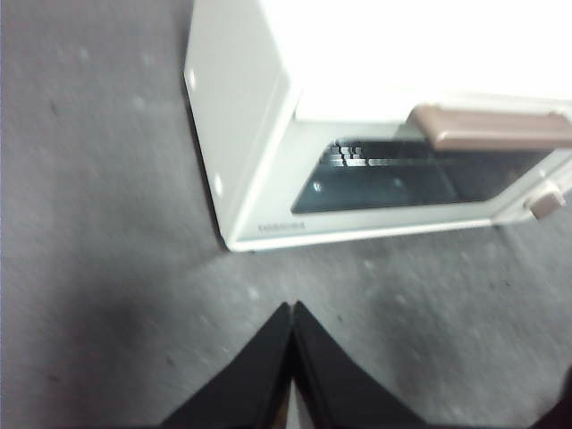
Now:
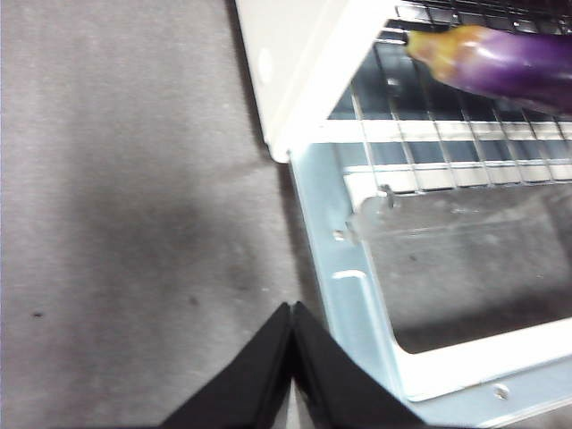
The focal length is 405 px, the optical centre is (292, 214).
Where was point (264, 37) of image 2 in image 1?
[218, 167]
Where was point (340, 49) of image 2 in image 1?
[263, 184]
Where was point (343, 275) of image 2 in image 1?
hidden
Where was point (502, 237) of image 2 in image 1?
[410, 297]
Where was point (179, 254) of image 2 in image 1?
[158, 326]
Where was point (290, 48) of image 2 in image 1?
[234, 179]
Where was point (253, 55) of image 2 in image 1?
[211, 176]
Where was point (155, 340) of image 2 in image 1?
[140, 394]
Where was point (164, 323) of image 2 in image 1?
[148, 380]
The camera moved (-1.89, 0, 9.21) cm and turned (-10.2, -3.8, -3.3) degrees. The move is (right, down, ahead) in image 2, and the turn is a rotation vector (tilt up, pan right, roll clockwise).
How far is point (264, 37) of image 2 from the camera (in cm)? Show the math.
In image 1: (218, 167)
Lens distortion: small
Corrected for the turn = (218, 167) rotated by (10.2, 3.8, 3.3) degrees = (248, 89)
Disparity in y = 89 - 37 = 52 px
Pixels from centre = 89 - 214 = -125 px
Depth = (focal length * move down - pixels from centre * move ahead) / disparity = (405 * 0 - (-125) * 9.21) / 52 = (0 - (-1151.25)) / 52 = 1151.25 / 52 = 22.1 cm
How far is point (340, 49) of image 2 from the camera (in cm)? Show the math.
In image 1: (263, 184)
Lens distortion: small
Corrected for the turn = (263, 184) rotated by (10.2, 3.8, 3.3) degrees = (293, 109)
Disparity in y = 109 - 49 = 60 px
Pixels from centre = 109 - 214 = -105 px
Depth = (focal length * move down - pixels from centre * move ahead) / disparity = (405 * 0 - (-105) * 9.21) / 60 = (0 - (-967.05)) / 60 = 967.05 / 60 = 16.1 cm
